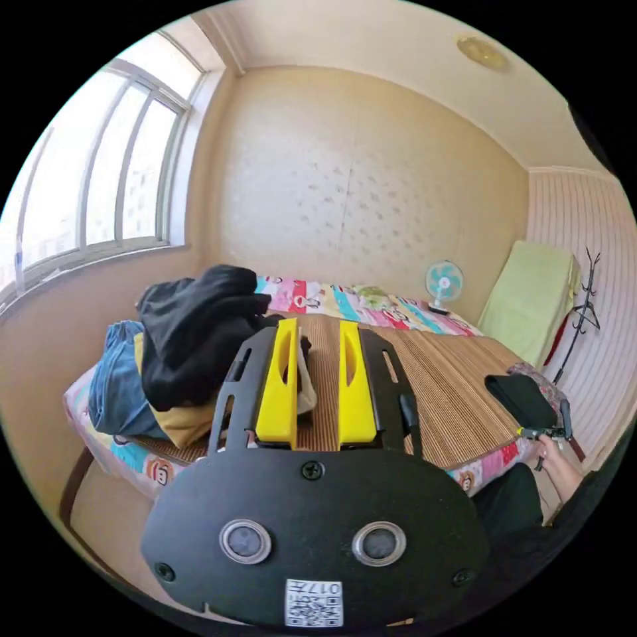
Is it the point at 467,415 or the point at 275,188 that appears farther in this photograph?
the point at 275,188

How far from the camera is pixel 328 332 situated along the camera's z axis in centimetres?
100.8

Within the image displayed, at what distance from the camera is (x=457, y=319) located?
1579 millimetres

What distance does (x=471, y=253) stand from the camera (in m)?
1.782

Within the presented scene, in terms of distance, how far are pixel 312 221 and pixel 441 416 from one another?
1.790 m

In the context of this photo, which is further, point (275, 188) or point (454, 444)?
point (275, 188)

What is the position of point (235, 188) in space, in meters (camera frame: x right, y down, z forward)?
(-0.835, -1.311, 1.409)

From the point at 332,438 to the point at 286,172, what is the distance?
2006 mm

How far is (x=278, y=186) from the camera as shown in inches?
57.35

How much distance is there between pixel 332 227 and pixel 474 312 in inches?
87.42

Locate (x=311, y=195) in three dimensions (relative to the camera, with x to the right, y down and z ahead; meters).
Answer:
(-0.100, -1.221, 1.522)

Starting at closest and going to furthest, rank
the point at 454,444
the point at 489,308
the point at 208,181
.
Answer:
the point at 454,444 < the point at 208,181 < the point at 489,308

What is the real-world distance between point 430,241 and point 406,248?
32.2 centimetres

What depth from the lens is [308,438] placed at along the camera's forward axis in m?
0.450

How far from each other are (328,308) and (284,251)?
828mm

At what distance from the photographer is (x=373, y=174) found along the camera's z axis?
1439 millimetres

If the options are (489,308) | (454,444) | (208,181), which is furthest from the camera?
(489,308)

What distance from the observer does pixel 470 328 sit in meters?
1.392

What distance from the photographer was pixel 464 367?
2.776 feet

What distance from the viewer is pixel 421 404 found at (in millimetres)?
583

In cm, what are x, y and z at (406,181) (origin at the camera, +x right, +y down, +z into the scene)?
(85.6, -146.1, 146.2)

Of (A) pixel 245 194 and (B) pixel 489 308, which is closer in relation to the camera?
(A) pixel 245 194

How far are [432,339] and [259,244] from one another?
1.725 meters
